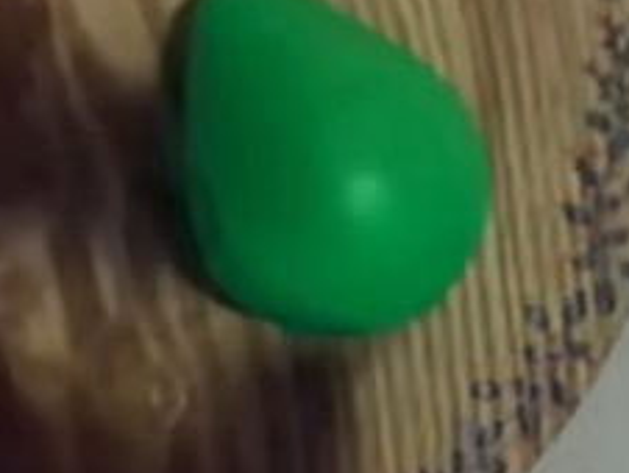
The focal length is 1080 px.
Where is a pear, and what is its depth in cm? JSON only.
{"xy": [335, 148], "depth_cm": 21.0}
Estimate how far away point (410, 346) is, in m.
0.274
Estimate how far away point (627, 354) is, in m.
0.302
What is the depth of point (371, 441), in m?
0.273
